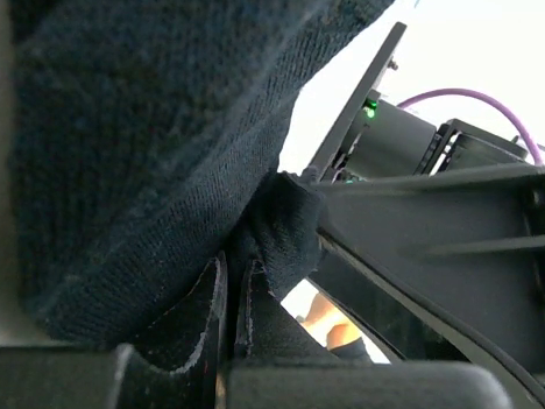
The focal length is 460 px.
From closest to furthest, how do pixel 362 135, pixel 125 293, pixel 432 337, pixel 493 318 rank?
pixel 125 293
pixel 493 318
pixel 432 337
pixel 362 135

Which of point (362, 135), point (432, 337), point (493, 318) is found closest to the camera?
point (493, 318)

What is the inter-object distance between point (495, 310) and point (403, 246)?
0.112 ft

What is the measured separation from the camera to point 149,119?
80 millimetres

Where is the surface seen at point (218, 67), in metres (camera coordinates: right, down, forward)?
(-0.010, -0.025, 0.081)

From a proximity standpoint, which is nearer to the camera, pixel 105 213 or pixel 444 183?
pixel 105 213

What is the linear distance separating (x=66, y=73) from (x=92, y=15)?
0.010 m

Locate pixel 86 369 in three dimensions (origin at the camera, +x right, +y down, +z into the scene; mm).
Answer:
(-13, 12, 32)

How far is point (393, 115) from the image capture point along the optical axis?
0.350 m

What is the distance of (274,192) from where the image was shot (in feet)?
0.530

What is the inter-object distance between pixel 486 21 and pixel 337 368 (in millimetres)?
638

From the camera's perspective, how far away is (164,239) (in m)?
0.115

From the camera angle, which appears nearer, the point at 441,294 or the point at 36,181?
the point at 36,181

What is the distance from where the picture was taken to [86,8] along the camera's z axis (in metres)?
0.071

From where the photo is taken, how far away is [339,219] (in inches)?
5.72

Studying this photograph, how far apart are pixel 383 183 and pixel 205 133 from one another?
0.259 ft

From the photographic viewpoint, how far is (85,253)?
0.090 metres

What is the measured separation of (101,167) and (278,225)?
0.080 m

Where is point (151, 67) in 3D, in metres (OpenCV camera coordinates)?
(-0.020, -0.023, 0.076)

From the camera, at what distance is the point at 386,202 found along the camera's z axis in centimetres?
14.9

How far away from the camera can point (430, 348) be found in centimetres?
18.7

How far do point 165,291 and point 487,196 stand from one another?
10.8cm

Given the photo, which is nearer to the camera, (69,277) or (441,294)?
(69,277)
